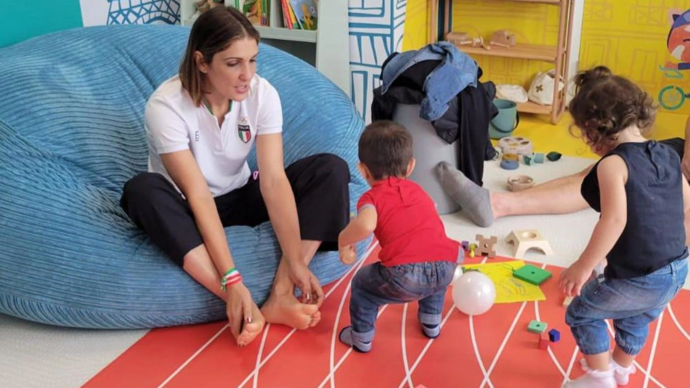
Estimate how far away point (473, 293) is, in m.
1.803
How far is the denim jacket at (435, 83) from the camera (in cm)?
237.3
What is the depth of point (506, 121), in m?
3.094
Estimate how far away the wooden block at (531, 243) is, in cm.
215.8
